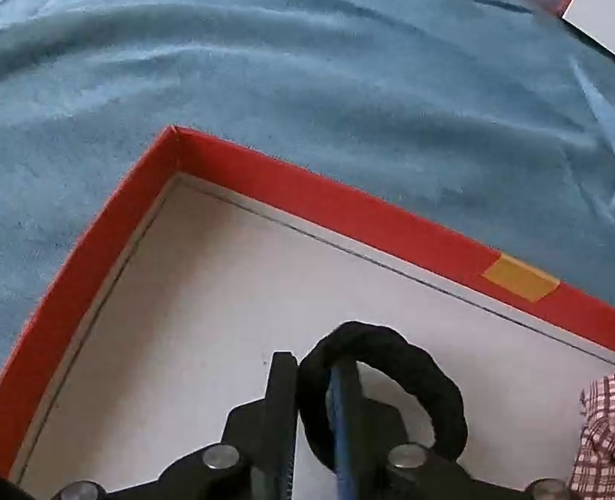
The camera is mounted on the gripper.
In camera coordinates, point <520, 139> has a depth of 0.205 metres.
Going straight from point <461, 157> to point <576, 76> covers 0.152 metres.
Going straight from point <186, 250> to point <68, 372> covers 0.055 metres.
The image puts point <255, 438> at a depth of 0.087 metres.
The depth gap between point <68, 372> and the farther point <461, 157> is 0.071 metres.
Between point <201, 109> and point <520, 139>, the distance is 0.151 metres.
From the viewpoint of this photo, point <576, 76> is 0.258 metres away.
